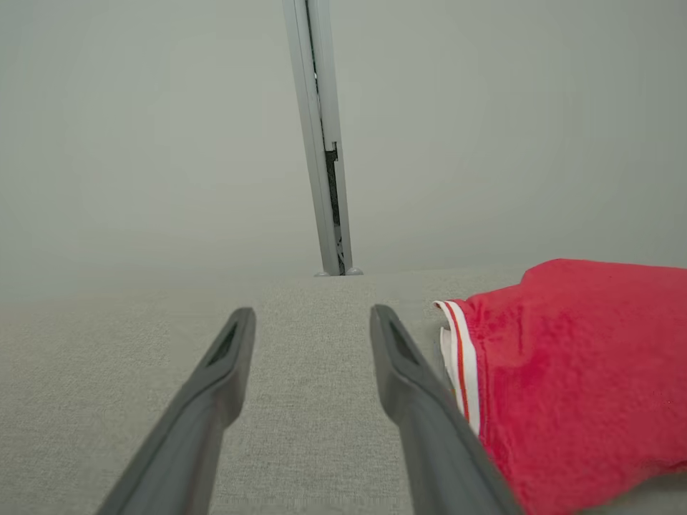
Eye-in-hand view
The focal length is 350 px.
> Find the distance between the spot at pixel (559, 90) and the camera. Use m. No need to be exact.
0.63
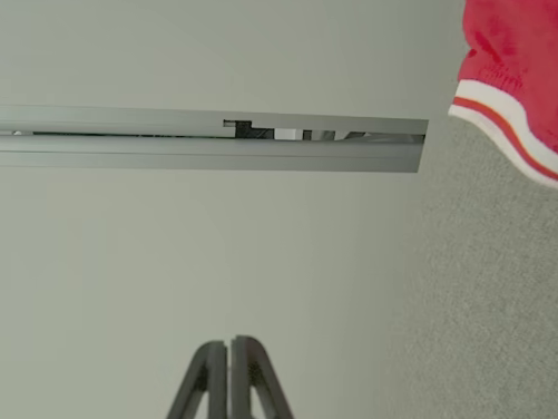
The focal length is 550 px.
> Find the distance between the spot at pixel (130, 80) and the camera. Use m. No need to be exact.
0.67
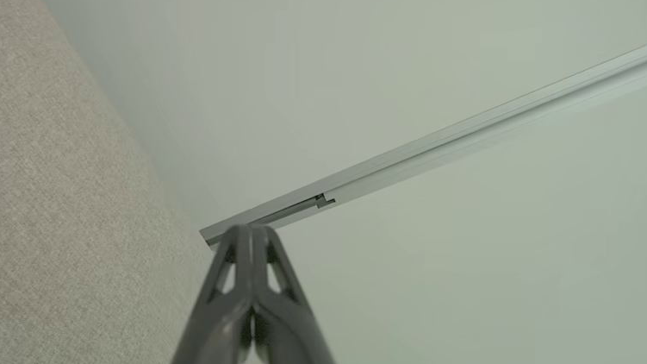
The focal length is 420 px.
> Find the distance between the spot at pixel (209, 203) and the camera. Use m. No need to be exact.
0.75
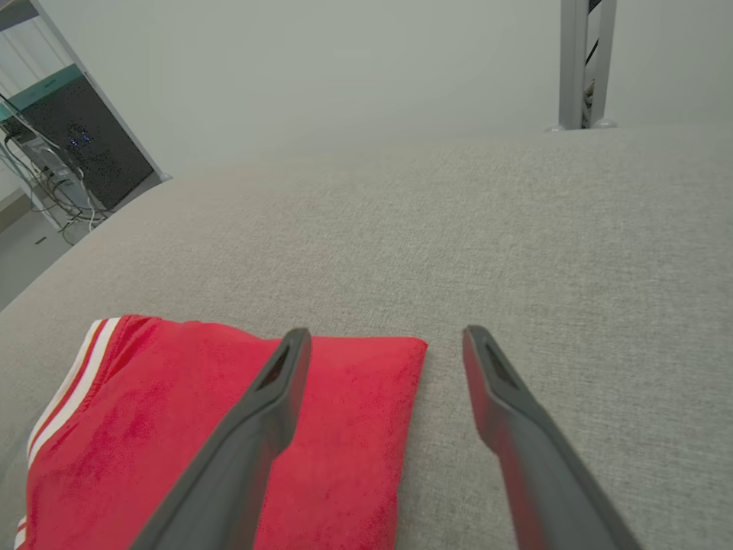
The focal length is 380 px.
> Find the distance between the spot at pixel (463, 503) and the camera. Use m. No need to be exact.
0.14
